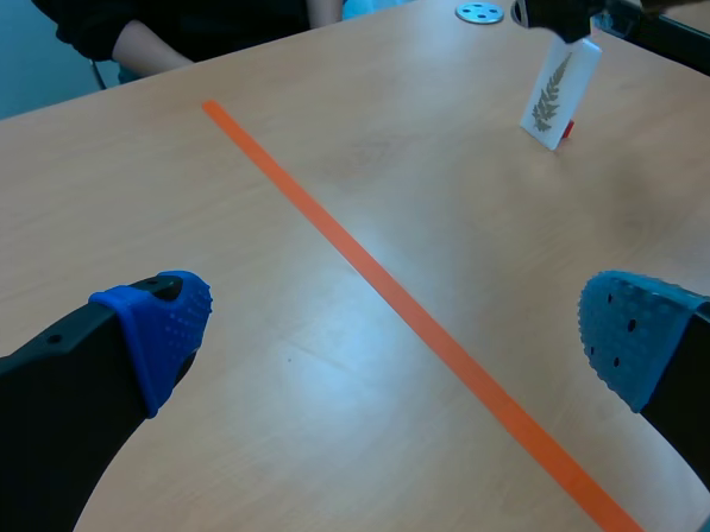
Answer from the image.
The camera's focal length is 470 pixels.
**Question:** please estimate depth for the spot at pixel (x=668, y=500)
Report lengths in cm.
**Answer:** 29.0cm

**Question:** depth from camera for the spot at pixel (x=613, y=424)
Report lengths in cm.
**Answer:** 32.1cm

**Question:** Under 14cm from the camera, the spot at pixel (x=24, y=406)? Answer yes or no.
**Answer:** yes

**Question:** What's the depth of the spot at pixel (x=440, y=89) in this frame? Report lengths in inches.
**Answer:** 23.7in

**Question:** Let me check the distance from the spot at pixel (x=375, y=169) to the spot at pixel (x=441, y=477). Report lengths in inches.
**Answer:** 12.3in

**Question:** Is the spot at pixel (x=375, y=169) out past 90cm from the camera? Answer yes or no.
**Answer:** no

